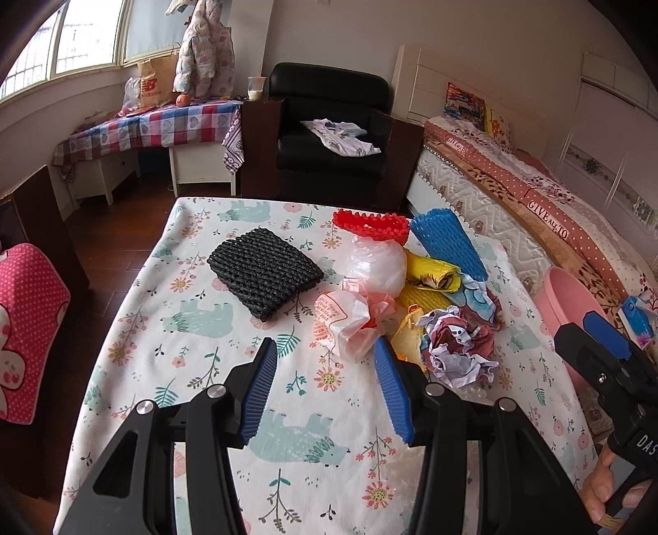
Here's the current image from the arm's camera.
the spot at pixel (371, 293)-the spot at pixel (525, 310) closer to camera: the spot at pixel (371, 293)
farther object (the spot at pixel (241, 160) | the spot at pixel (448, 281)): the spot at pixel (241, 160)
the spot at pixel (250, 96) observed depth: 94.9 cm
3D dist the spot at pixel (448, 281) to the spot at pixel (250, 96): 124.8 cm
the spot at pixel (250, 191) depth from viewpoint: 123.6 cm
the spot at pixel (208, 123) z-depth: 96.1 cm
